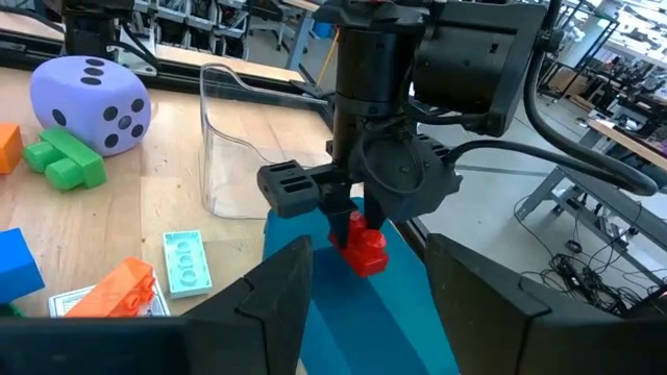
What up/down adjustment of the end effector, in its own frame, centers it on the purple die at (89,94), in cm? 2.9cm up.
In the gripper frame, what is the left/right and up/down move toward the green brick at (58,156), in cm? 27.3cm to the left and 2.6cm down.
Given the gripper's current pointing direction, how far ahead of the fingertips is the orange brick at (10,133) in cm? About 20.6cm.
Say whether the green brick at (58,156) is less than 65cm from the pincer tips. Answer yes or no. Yes.
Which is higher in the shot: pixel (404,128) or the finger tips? Pixel (404,128).
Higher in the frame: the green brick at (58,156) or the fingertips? The green brick at (58,156).
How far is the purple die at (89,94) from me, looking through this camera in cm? About 31.9cm.
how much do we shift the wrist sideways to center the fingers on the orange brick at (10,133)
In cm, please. 30.7cm to the left.
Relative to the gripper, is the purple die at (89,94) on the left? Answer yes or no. Yes.
